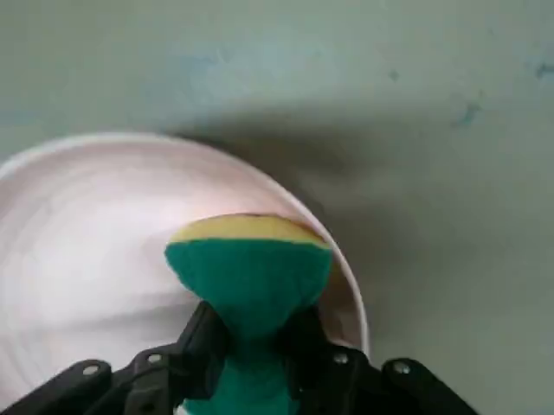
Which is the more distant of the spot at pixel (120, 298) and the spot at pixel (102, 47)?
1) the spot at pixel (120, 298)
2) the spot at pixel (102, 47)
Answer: 1
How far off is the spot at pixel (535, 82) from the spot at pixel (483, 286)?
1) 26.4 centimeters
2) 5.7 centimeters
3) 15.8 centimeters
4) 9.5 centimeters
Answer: 4
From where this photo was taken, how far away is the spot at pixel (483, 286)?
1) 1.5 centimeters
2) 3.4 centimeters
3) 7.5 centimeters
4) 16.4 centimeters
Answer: 4
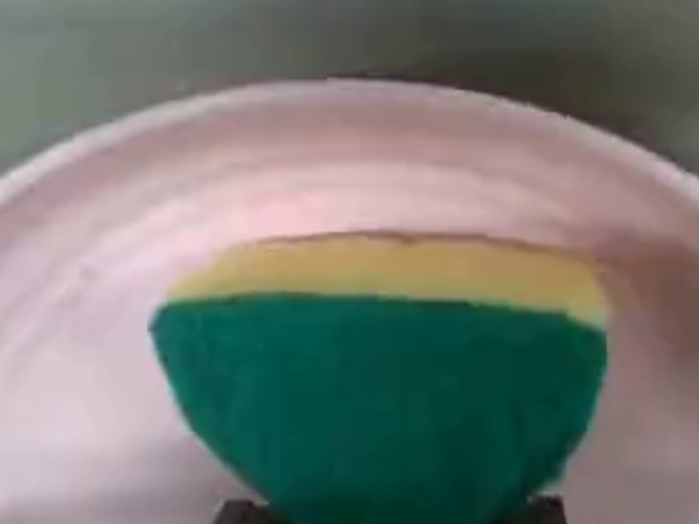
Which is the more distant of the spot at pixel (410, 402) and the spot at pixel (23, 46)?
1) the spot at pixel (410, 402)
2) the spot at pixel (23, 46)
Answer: 2
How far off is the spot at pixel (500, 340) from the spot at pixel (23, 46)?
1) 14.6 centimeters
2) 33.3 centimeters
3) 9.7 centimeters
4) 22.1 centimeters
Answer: 3
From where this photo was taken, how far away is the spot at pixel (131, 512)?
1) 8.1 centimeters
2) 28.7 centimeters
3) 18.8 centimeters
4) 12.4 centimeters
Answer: 3
